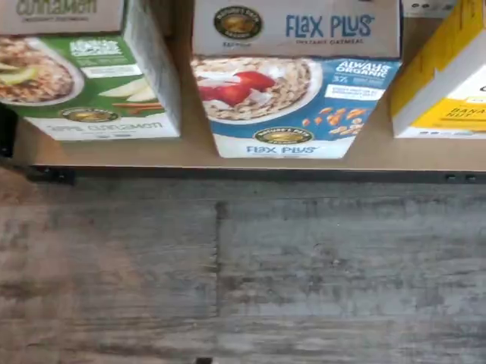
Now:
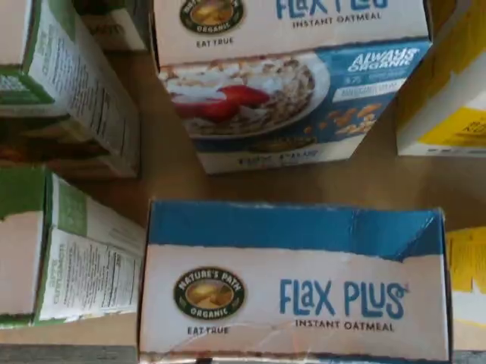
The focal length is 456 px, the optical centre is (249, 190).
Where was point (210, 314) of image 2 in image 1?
[237, 36]
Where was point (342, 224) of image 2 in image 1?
out of view
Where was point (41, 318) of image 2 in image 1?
[123, 39]
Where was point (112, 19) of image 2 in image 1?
out of view
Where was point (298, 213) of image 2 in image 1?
out of view
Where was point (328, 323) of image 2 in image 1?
[317, 41]
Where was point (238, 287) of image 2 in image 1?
[255, 20]
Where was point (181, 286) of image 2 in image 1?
[217, 18]
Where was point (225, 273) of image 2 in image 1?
[247, 11]
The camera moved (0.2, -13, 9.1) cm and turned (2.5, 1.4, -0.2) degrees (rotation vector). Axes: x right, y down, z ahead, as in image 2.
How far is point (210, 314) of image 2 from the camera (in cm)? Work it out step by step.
Match in image 1: (237, 36)
Lens distortion: small
With the camera's turn undone = (237, 36) rotated by (-2.5, -1.4, 0.2) degrees = (227, 58)
Disparity in y = 58 - 314 = -256 px
Pixels from centre = 58 - 190 = -132 px
Depth = (focal length × move down - pixels from centre × move ahead) / disparity = (456 × (-13) - (-132) × 9.1) / (-256) = (-5928 - (-1201.2)) / (-256) = -4726.8 / (-256) = 18.5 cm
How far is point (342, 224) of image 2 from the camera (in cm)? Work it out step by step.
Match in image 1: out of view, so can't triangulate
Estimated depth ≈ 19.4 cm
